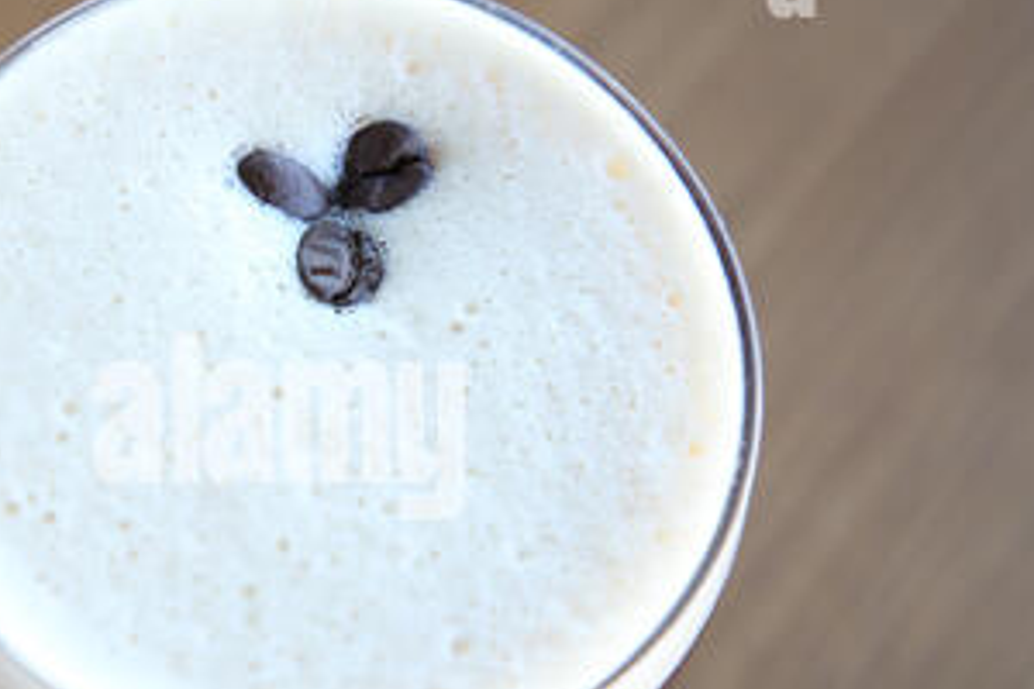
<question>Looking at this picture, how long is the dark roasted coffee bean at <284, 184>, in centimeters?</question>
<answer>It's about 1.0 cm long.</answer>
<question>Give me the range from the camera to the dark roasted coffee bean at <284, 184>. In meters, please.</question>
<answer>The dark roasted coffee bean at <284, 184> sits about 0.294 m away.</answer>
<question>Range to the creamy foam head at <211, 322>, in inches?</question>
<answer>The creamy foam head at <211, 322> sits about 11.3 in away.</answer>
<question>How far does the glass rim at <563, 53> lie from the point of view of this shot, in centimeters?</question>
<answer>The glass rim at <563, 53> sits about 30.6 cm away.</answer>
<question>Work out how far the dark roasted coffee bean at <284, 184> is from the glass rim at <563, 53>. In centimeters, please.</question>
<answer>About 3.7 cm.</answer>
